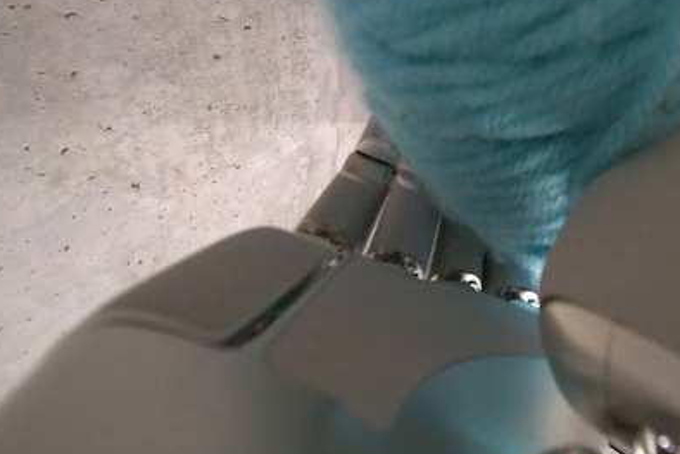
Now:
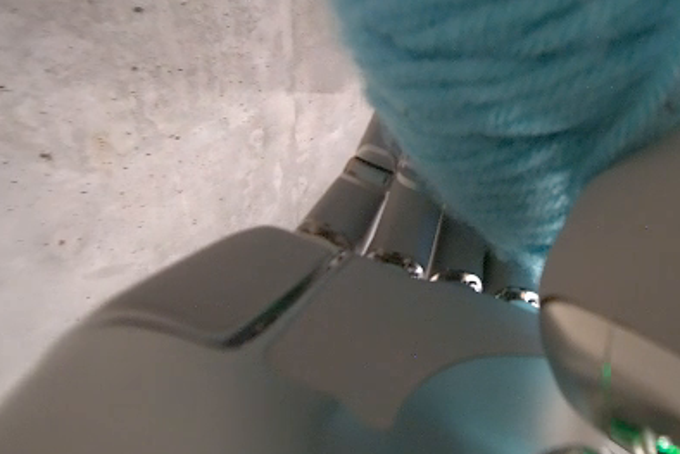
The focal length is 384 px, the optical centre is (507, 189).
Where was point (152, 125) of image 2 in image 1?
[219, 156]
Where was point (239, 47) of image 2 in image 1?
[294, 85]
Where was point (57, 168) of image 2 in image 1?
[143, 196]
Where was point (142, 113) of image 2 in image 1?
[212, 145]
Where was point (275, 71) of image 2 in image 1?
[322, 105]
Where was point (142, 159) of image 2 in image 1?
[209, 187]
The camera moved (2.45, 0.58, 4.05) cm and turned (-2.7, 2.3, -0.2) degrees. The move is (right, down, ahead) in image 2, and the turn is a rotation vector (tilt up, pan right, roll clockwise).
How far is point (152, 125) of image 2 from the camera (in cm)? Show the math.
Match in image 1: (219, 156)
Lens distortion: small
Without the rotation = (219, 156) rotated by (2.7, -2.3, 0.2) degrees = (193, 135)
Shift in x = 193 - 152 = 41 px
Pixels from centre = 193 - 507 = -314 px
Depth = (focal length · move right - pixels from centre · move ahead) / shift = (384 · 2.45 - (-314) · 4.05) / 41 = (940.8 - (-1271.7)) / 41 = 2212.5 / 41 = 54.0 cm
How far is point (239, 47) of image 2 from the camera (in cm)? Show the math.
Match in image 1: (294, 85)
Lens distortion: small, but non-square pixels can throw off triangulation
Estimated depth ≈ 61.0 cm
